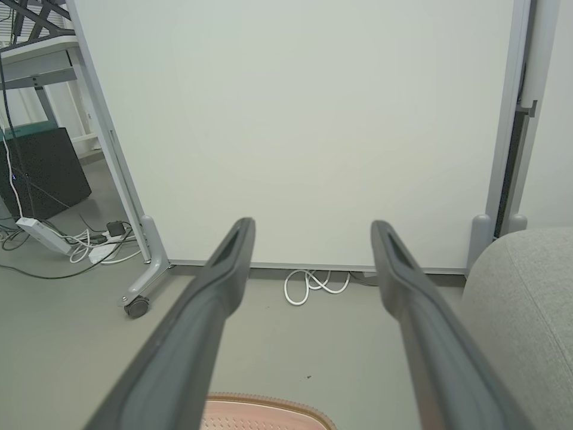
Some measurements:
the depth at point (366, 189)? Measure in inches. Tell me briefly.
In camera coordinates, point (366, 189) has a depth of 28 inches.
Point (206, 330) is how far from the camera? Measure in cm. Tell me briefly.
Along the camera's viewing axis, point (206, 330) is 7 centimetres out.
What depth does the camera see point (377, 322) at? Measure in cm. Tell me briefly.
Relative to the camera, point (377, 322) sits at a depth of 73 centimetres.
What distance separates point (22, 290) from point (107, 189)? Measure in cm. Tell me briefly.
The real-world distance between point (22, 290) and point (107, 189) is approximately 131 centimetres.
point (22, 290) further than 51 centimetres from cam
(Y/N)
Y
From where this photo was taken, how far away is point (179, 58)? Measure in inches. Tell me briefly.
The camera sees point (179, 58) at a depth of 28 inches.
